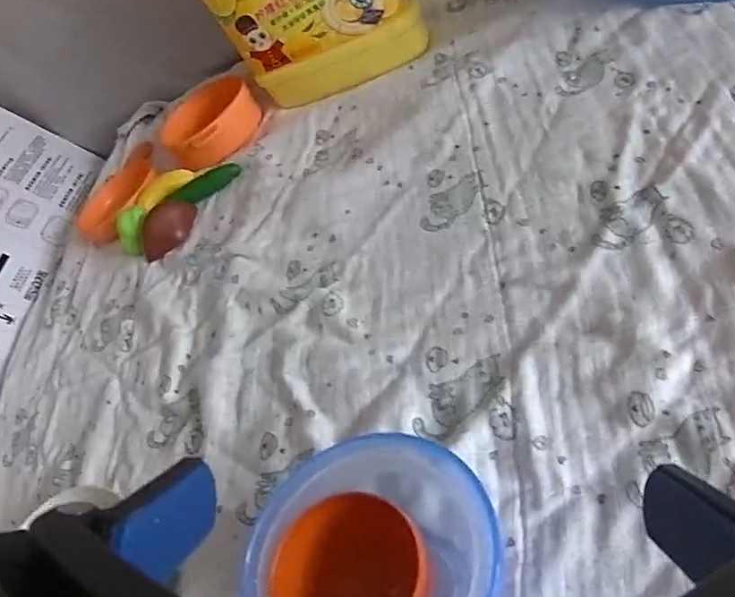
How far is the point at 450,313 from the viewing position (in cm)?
33.5

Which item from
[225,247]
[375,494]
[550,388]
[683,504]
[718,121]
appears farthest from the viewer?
[225,247]

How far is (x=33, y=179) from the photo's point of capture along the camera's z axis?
28.96 inches

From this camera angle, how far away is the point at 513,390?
0.935 ft

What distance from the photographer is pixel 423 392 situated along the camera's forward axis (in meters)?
0.311

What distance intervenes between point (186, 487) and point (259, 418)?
23.5 cm

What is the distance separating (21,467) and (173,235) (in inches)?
8.68

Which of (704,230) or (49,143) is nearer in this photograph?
(704,230)

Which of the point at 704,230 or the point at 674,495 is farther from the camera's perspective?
the point at 704,230

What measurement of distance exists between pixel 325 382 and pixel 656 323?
0.169m

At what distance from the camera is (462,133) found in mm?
419

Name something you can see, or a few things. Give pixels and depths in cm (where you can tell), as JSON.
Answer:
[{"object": "white printed cloth", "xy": [671, 273], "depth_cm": 28.1}, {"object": "small orange bowl", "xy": [349, 573], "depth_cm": 24.7}, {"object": "clear blue-rimmed bowl", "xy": [461, 550]}]

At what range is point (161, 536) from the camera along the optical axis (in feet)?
0.363

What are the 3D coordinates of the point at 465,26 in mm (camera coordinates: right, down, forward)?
(75, -218, 497)

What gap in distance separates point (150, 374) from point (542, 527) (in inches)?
11.18

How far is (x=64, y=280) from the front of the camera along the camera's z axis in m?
0.589

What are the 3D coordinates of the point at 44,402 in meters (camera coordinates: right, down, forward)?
(-0.262, 0.082, 0.489)

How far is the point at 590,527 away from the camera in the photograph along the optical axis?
0.233m
